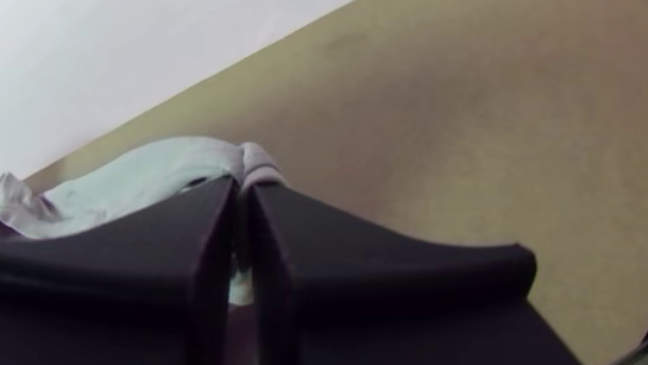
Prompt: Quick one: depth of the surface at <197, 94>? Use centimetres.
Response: I'd say 31.3 cm.

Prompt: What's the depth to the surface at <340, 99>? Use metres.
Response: Close to 0.249 m.

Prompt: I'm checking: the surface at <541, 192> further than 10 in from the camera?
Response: No.

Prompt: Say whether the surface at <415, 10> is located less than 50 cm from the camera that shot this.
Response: Yes.

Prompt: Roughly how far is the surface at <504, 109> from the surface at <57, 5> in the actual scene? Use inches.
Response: Close to 13.0 in.

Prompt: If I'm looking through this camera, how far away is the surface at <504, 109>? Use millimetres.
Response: 198 mm.

